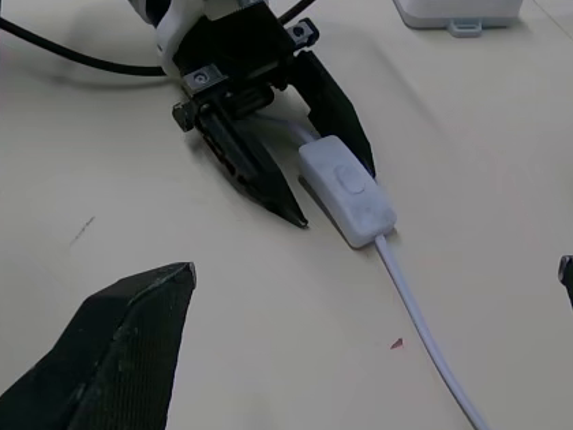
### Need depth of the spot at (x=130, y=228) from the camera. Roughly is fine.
10 inches or so.

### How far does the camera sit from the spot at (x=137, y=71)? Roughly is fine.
I'd estimate 13 inches.

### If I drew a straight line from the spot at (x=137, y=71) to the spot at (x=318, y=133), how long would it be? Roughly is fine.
4 inches

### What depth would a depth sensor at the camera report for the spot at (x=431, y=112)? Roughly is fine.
Looks like 13 inches.

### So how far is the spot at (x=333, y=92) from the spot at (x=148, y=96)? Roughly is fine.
Around 4 inches, point to point.

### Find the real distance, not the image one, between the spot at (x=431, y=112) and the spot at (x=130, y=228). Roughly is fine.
I'd say 7 inches.

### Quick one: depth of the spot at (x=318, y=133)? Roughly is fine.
12 inches or so.

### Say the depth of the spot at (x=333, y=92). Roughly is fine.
11 inches.

